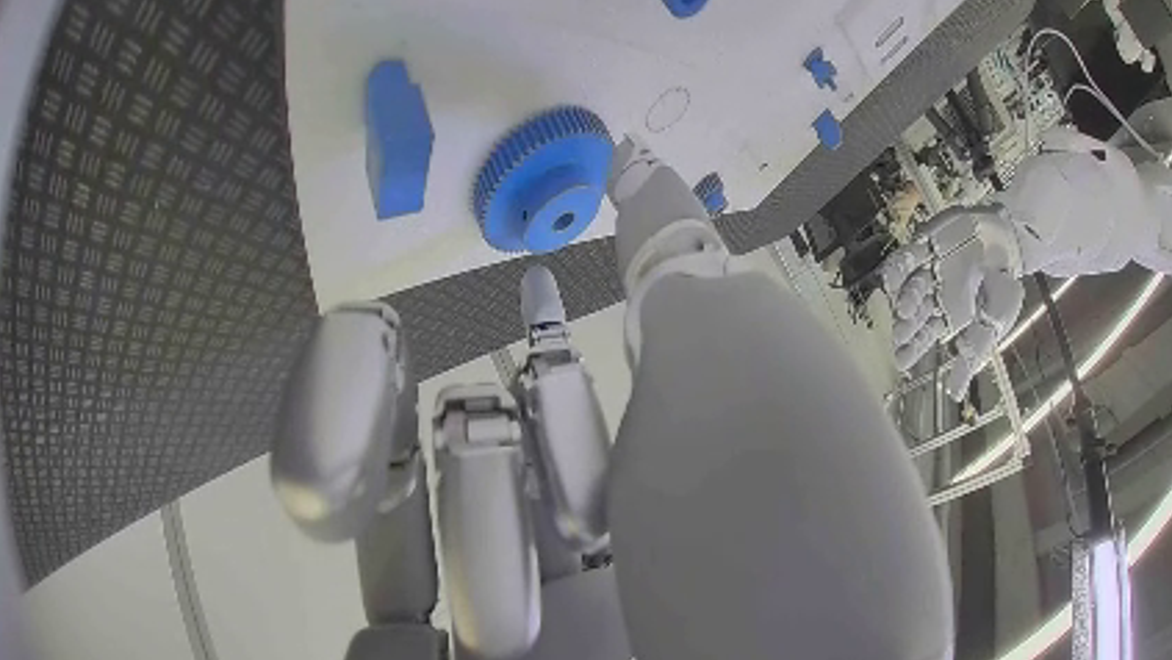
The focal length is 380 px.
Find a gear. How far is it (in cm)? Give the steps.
Position in the image: (544, 176)
Endpoints: (486, 240), (602, 124)
Size in the image = √((602 - 486)² + (240 - 124)²) = 164 px
Actual size ≈ 5.7 cm
Distance from the camera = focal length · actual size / size in the image = 380 · 5.7 / 164 = 13.2 cm
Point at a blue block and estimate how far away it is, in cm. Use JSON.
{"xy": [397, 137], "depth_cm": 6.5}
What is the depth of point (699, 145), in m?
0.22
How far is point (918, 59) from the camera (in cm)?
28.5
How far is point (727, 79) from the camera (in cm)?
16.8
